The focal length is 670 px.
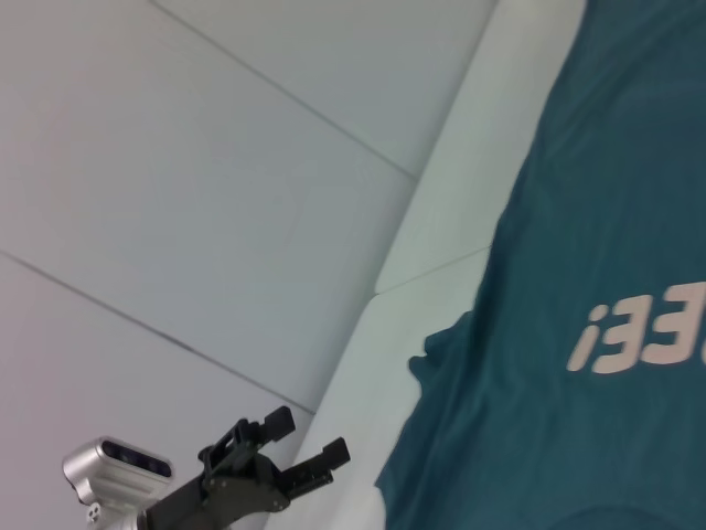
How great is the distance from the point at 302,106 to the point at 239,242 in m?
0.22

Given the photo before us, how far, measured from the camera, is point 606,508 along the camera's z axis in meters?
0.37

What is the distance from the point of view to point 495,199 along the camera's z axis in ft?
2.35

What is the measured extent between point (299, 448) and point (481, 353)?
426 mm

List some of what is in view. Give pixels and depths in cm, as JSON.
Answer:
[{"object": "shirt", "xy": [575, 221], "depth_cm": 54.7}]

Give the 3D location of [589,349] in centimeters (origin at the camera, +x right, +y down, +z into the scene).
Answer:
(15.4, 5.4, 44.9)

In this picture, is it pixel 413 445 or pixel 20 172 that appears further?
pixel 20 172

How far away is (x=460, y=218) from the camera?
780 millimetres

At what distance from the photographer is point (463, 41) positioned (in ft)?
3.60

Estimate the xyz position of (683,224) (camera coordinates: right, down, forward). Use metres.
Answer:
(0.207, -0.028, 0.431)

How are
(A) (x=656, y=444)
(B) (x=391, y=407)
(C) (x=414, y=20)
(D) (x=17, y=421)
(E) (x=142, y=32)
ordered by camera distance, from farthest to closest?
(C) (x=414, y=20) > (E) (x=142, y=32) > (D) (x=17, y=421) > (B) (x=391, y=407) > (A) (x=656, y=444)

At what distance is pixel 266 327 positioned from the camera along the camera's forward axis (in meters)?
0.92

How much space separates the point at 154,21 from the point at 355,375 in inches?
21.37

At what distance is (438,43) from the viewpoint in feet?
3.54

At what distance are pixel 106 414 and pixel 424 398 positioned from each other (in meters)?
0.43

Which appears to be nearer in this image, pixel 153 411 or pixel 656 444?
pixel 656 444

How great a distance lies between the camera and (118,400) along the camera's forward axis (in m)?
0.83

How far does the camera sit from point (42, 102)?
837 millimetres
